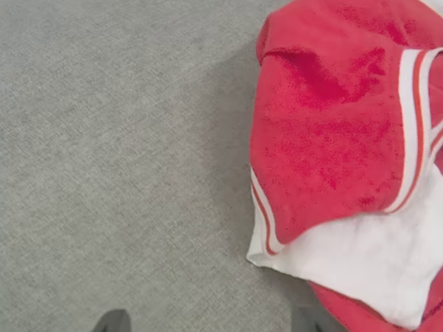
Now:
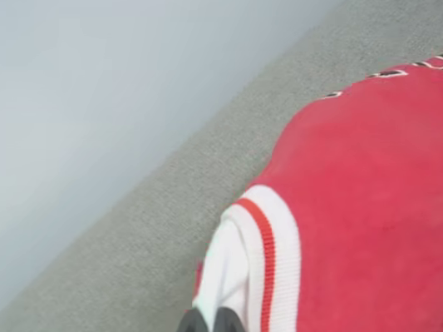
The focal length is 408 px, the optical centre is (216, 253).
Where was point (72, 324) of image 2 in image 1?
out of view
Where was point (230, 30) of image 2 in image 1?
out of view
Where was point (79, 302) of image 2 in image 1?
out of view
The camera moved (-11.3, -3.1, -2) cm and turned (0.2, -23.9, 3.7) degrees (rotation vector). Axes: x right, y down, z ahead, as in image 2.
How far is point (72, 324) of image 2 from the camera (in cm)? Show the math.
In image 1: out of view, so can't triangulate
Depth ~ 29.1 cm
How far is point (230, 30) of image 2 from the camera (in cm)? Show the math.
In image 1: out of view, so can't triangulate
Depth ~ 40.1 cm
